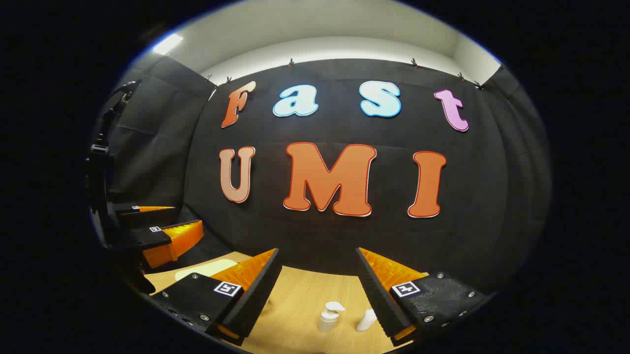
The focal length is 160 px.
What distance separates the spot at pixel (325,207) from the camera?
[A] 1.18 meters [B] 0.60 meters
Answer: [B] 0.60 meters
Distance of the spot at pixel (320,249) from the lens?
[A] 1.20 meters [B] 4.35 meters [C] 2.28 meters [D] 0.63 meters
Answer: [D] 0.63 meters
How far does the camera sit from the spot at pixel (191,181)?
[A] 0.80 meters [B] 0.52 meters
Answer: [A] 0.80 meters
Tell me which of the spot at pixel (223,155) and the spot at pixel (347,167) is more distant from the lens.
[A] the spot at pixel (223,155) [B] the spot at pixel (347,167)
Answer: [A] the spot at pixel (223,155)
